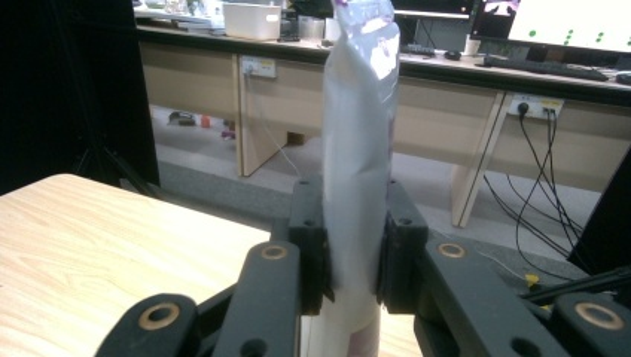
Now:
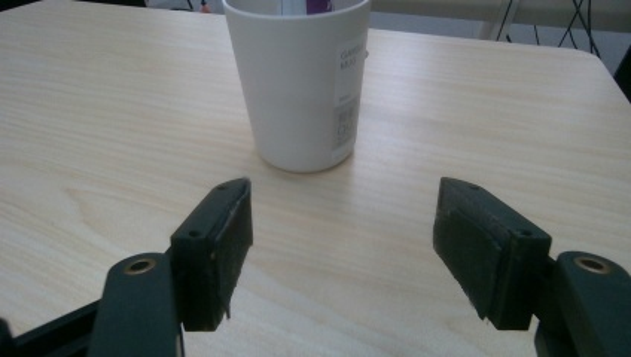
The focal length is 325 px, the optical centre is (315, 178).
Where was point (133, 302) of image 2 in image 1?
on the gripper
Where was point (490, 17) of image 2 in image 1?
[465, 162]
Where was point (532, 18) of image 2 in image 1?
[504, 168]
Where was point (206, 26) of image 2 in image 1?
[211, 241]
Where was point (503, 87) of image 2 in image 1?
out of view
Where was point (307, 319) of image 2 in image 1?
out of view
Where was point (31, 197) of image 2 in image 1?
out of view
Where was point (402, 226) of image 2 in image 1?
out of view
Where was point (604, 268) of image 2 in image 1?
on the gripper
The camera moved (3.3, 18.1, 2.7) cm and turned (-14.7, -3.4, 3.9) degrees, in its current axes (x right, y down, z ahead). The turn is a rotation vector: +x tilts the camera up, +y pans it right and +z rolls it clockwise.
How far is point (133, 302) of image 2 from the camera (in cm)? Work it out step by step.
Match in image 1: it moves with the camera, so can't triangulate
Depth by eye ≈ 5.5 cm
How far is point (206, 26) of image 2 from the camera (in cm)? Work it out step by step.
Match in image 1: (211, 241)
Lens distortion: small
Without the rotation = (211, 241) rotated by (14.7, 3.4, -3.9) degrees = (235, 163)
Parallax in y = 163 - 26 = 137 px
Pixels from centre = 163 - 178 = -15 px
Depth = (focal length · move down - pixels from centre · move ahead) / parallax = (325 · 18.1 - (-15) · 2.7) / 137 = (5882.5 - (-40.5)) / 137 = 5923 / 137 = 43.2 cm
